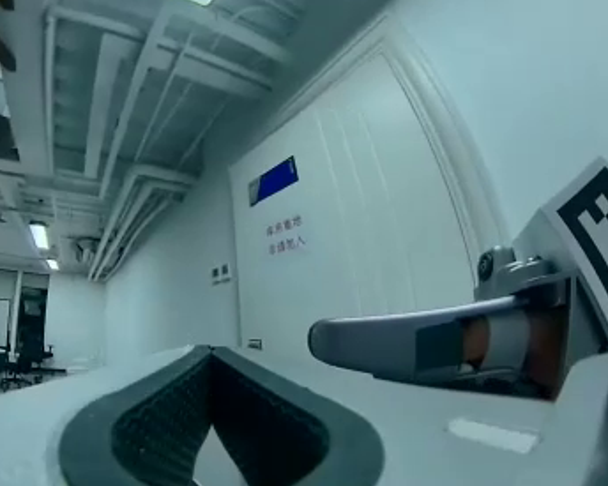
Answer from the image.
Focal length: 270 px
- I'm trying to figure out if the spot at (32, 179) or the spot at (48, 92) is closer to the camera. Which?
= spot at (48, 92)
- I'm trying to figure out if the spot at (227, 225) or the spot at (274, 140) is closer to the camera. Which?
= spot at (274, 140)
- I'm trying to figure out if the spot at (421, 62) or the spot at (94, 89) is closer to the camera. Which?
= spot at (421, 62)
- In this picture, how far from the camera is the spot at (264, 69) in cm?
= 118.7
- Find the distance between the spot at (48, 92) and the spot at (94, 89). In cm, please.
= 26.4
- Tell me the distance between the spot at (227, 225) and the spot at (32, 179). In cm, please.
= 163.9
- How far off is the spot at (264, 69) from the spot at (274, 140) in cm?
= 44.0
